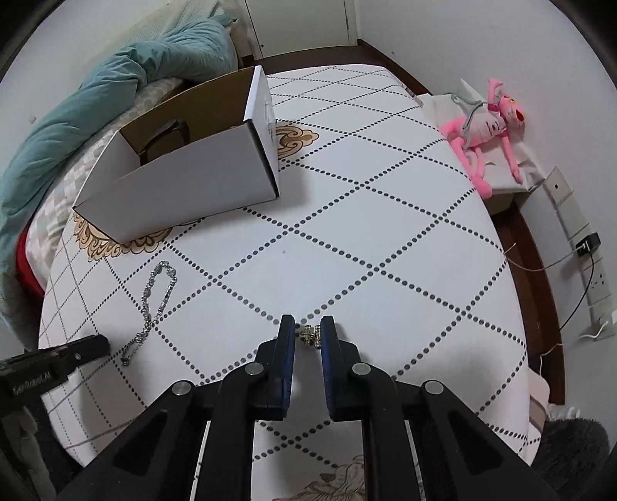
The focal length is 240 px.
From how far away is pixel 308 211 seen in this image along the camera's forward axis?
16.8 centimetres

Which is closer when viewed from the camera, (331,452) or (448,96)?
(331,452)

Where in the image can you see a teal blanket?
(96, 112)

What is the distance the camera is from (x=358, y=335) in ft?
0.420

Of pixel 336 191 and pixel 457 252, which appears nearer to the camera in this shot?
pixel 457 252

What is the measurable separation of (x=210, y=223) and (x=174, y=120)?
11.2 cm

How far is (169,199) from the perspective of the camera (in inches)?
6.08

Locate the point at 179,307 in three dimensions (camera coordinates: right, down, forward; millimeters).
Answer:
(-92, 33, 152)

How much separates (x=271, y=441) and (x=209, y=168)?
17.3 centimetres

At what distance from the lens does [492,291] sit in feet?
0.398

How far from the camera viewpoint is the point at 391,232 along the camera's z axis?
15.1 cm

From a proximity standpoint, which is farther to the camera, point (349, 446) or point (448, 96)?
point (448, 96)

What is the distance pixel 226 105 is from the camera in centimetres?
19.7

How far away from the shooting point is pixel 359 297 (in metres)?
0.137

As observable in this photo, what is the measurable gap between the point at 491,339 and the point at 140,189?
0.849 ft

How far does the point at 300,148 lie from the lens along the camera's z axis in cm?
19.9

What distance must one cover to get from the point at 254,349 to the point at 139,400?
0.365ft

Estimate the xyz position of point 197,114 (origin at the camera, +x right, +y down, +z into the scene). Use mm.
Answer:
(-116, -156, 196)

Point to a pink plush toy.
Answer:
(490,123)
